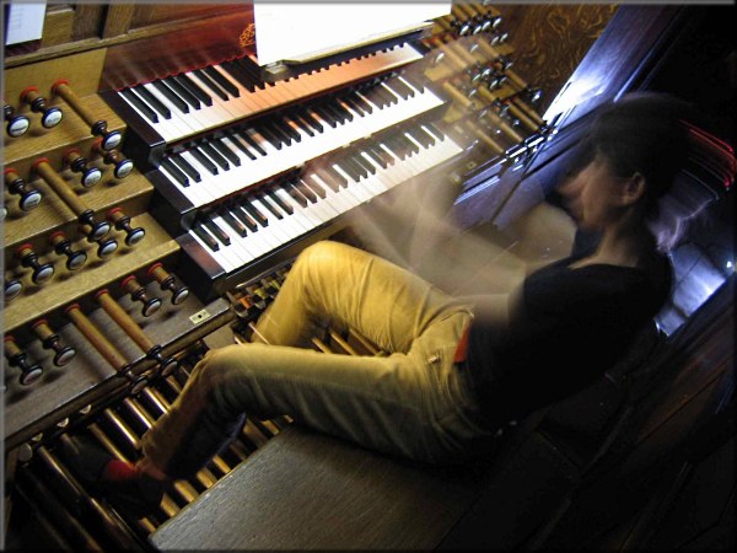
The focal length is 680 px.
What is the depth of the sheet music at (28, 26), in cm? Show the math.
Endpoints: (25, 2), (25, 42)
Actual size ≈ 9.1 cm
Size in pixels = 42 - 2 = 40 px
Depth = focal length · actual size / size in pixels = 680 · 9.1 / 40 = 154.7 cm
